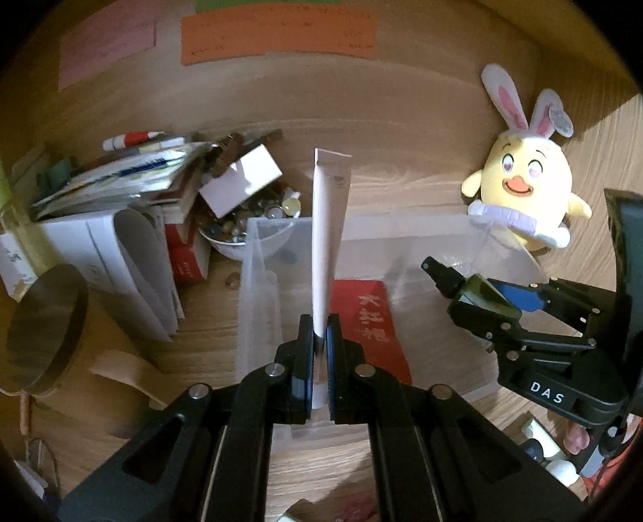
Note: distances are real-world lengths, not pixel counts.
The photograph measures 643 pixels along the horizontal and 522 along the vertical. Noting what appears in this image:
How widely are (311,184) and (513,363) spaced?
291 millimetres

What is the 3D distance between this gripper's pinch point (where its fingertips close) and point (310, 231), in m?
0.10

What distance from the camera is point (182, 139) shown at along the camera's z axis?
0.601ft

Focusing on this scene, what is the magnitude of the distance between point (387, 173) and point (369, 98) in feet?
0.36

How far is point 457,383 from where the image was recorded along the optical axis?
168mm

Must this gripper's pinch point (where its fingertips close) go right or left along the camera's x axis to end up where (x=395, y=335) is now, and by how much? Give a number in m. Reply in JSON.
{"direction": "right", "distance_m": 0.061}

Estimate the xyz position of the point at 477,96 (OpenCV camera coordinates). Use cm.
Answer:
(22.8, -23.9, 24.8)

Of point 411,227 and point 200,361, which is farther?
point 411,227

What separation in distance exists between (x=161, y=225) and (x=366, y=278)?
201mm

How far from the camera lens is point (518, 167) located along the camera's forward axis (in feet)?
0.77

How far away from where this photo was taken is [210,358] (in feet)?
0.60

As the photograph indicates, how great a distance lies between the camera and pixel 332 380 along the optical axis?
0.250 ft

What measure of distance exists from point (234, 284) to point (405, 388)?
0.678ft

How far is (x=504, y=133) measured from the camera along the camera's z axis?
25.6cm

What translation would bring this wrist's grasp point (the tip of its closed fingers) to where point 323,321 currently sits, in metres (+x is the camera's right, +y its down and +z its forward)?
(0.001, -0.008, -0.024)

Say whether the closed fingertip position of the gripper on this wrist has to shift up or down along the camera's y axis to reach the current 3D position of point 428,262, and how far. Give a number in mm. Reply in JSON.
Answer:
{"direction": "up", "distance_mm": 33}

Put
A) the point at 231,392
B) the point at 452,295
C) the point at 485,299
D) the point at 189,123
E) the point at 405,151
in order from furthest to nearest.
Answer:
1. the point at 405,151
2. the point at 189,123
3. the point at 452,295
4. the point at 485,299
5. the point at 231,392

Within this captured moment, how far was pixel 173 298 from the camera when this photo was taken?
0.20m

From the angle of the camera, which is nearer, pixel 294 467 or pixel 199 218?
pixel 294 467

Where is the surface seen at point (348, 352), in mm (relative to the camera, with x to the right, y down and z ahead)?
(11, 37, 92)

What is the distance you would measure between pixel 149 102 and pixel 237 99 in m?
0.10

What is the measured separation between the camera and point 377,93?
23.8 centimetres

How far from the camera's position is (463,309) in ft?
0.49

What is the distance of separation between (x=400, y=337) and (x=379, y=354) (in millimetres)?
44

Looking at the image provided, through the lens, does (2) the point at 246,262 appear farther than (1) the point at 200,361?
No

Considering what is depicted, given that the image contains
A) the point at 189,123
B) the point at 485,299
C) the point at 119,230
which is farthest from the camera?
the point at 189,123

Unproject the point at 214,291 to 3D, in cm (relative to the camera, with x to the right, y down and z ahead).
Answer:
(-10.9, 3.3, 23.5)
